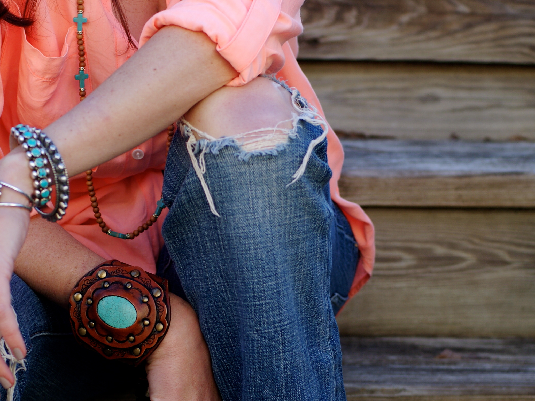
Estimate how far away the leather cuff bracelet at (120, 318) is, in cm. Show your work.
Edge pixels: (119, 260), (119, 360)
Physical size ≈ 8.5 cm
Size in pixels = 360 - 260 = 100 px
Focal length ≈ 2080 px
Distance = focal length × physical size / size in pixels = 2080 × 8.5 / 100 = 176.8 cm
